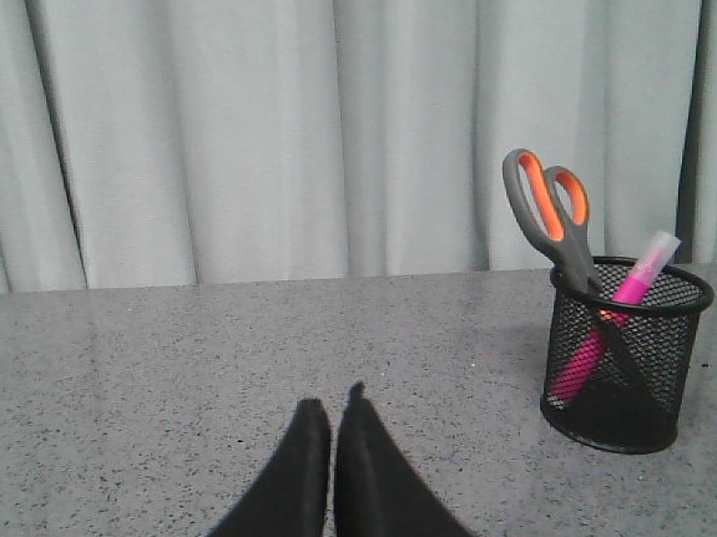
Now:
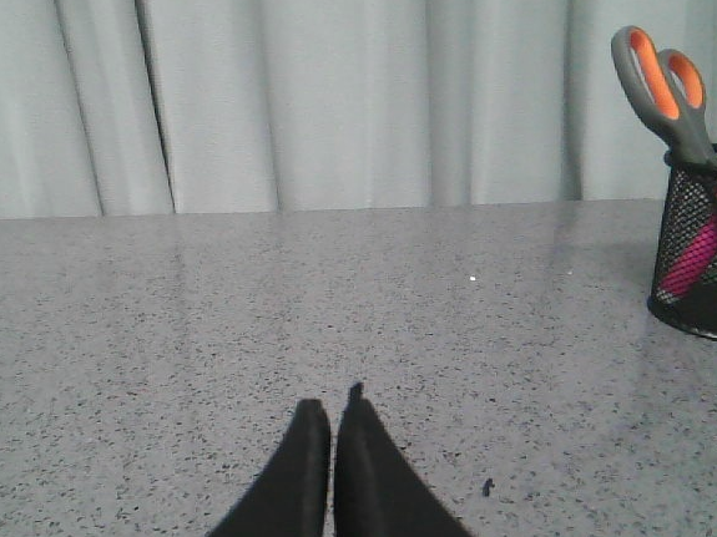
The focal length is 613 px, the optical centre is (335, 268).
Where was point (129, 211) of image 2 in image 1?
[38, 286]
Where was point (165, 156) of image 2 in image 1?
[76, 232]
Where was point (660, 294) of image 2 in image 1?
[550, 400]
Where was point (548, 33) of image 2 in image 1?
[454, 116]
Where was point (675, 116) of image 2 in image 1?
[559, 237]
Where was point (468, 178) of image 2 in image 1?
[383, 250]
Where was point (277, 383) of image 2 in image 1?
[181, 520]
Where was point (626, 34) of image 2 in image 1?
[516, 157]
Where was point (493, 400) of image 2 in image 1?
hidden
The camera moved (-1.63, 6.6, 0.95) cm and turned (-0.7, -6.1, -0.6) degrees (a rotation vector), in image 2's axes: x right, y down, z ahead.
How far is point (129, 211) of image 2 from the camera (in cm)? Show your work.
Match in image 1: (38, 286)
Lens distortion: small
Without the rotation = (38, 286) rotated by (0.7, 6.1, 0.6) degrees = (115, 275)
Disparity in y = 275 − 211 = 64 px
Pixels from centre = 275 − 268 = 7 px
Depth = (focal length × move down − pixels from centre × move ahead) / disparity = (613 × 6.6 − 7 × 0.95) / 64 = (4045.8 − 6.65) / 64 = 4039.15 / 64 = 63.1 cm
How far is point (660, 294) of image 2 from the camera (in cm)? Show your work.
Match in image 1: (550, 400)
Lens distortion: small
Without the rotation = (550, 400) rotated by (0.7, 6.1, 0.6) degrees = (624, 401)
Disparity in y = 401 − 294 = 107 px
Pixels from centre = 401 − 268 = 133 px
Depth = (focal length × move down − pixels from centre × move ahead) / disparity = (613 × 6.6 − 133 × 0.95) / 107 = (4045.8 − 126.35) / 107 = 3919.45 / 107 = 36.6 cm
